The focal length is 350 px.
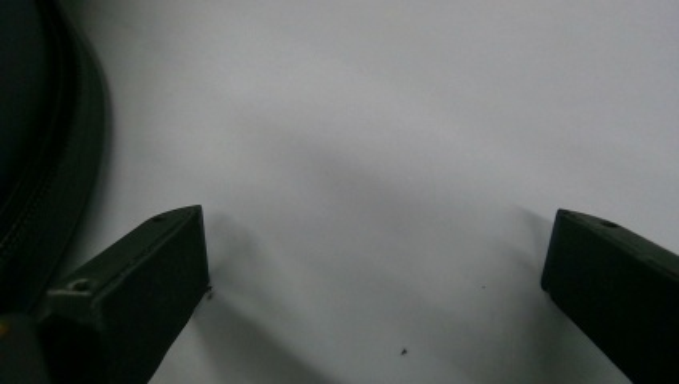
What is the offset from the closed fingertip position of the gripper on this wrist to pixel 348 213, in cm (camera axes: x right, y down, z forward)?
(-0.5, 0.1, 1.2)

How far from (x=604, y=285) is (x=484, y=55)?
0.110 m

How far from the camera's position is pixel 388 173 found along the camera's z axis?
130 millimetres

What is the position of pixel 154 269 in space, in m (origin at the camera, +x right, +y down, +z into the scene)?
(-0.036, 0.015, 0.067)

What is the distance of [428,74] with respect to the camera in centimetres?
14.6

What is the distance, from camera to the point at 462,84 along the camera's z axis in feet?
0.473

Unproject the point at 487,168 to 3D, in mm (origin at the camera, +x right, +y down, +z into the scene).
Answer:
(56, -9, 130)

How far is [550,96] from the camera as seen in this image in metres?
0.141

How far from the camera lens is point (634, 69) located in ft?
0.473

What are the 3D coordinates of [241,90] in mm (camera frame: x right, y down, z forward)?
(-41, -42, 145)

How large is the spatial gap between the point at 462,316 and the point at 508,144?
67mm

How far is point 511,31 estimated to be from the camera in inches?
5.98

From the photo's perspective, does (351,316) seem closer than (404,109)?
Yes

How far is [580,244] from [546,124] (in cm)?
7.3

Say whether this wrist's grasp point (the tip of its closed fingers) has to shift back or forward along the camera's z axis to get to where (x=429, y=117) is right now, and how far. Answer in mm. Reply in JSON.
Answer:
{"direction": "forward", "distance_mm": 26}

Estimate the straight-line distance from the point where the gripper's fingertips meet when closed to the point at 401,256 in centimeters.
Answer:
2.1

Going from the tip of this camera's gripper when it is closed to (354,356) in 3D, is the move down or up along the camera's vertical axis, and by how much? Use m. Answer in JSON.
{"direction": "down", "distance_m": 0.043}

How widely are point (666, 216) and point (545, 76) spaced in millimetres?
68

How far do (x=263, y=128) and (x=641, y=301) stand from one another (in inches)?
4.80

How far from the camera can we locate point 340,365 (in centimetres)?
10.5

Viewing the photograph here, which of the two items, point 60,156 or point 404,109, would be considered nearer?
point 60,156

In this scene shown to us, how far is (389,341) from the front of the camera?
0.355 feet

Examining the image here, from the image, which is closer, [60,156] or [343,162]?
[60,156]

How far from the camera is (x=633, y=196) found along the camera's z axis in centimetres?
12.4

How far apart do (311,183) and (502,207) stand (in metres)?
0.069
